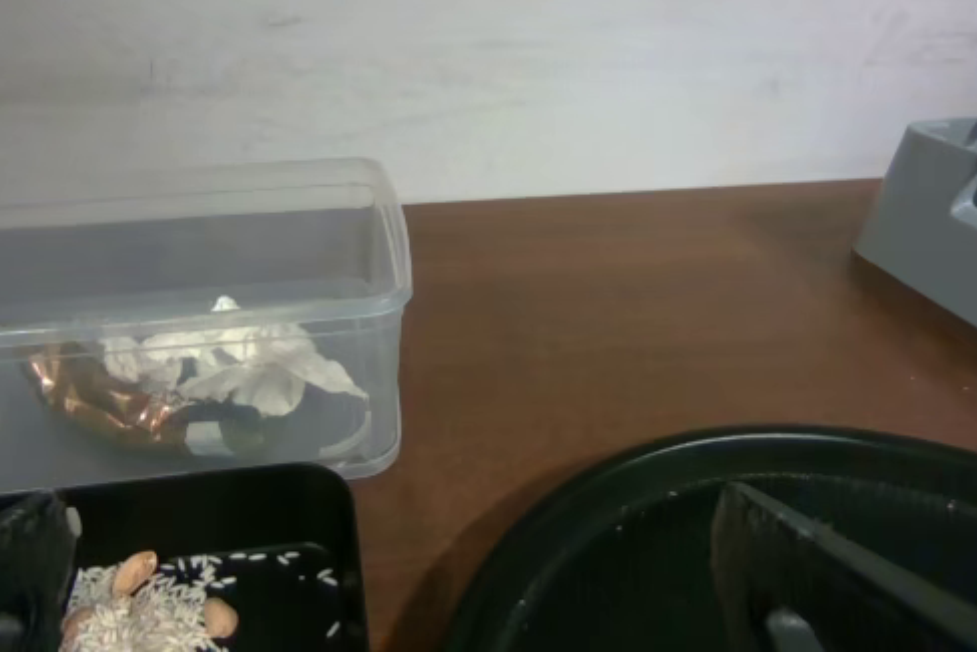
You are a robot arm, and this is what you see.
**Tell me the along-axis distance from the gripper's tips to the shallow black tray near 269,510. (Unit: cm) Answer in a sentence.**
It's 14.4 cm.

**Do you need to move left to be aligned with the shallow black tray near 269,510?**
Yes.

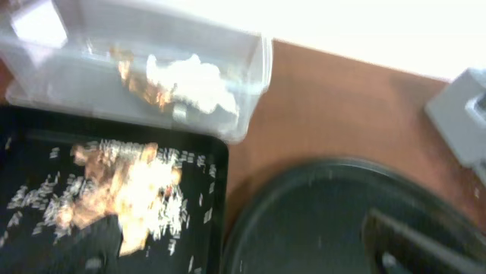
**Tell me the along-axis distance from the gripper's tips to the black rectangular tray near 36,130. (Unit: cm) Answer in a sentence.**
It's 19.5 cm.

**Do you need to move left to be aligned with the black rectangular tray?**
Yes.

